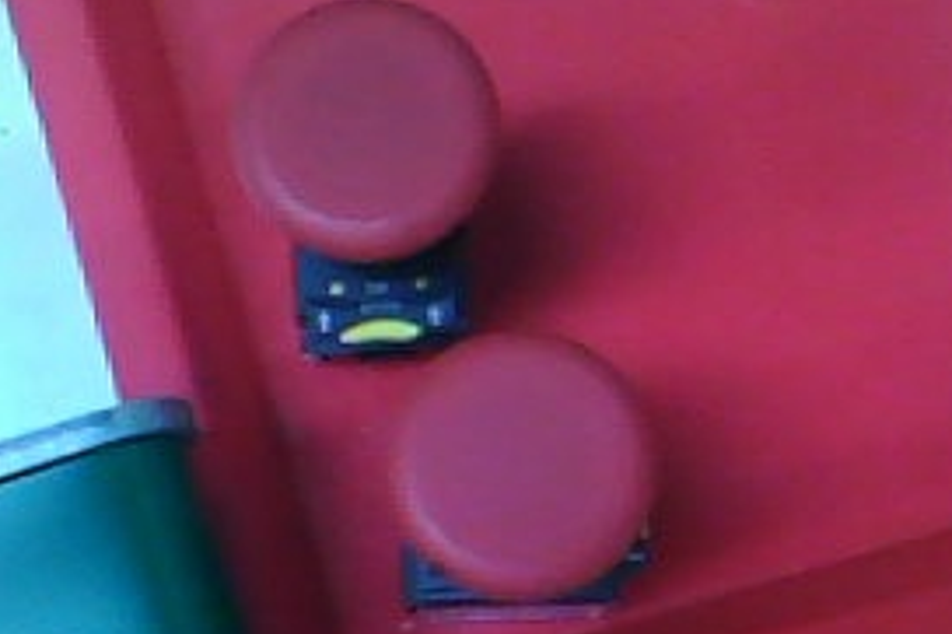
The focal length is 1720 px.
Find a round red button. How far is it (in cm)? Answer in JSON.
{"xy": [369, 103], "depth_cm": 24.4}
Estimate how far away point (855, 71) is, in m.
0.320
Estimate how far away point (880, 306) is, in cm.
31.4
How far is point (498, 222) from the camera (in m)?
0.321
